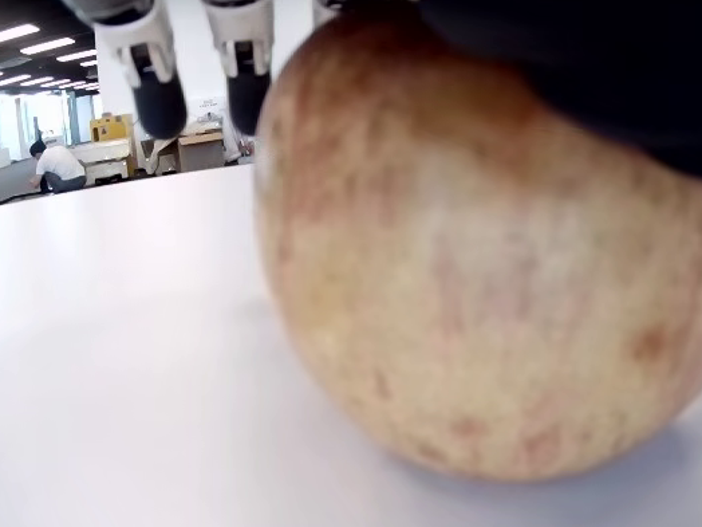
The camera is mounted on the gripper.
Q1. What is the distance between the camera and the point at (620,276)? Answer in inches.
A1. About 1.9 inches.

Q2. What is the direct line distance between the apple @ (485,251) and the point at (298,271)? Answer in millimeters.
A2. About 22 millimeters.

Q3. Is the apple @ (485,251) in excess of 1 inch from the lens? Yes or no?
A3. Yes.

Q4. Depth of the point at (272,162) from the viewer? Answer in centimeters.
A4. About 6.5 centimeters.

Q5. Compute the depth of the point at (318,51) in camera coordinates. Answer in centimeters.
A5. About 6.1 centimeters.

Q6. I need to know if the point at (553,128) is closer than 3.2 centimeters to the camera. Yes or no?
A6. No.

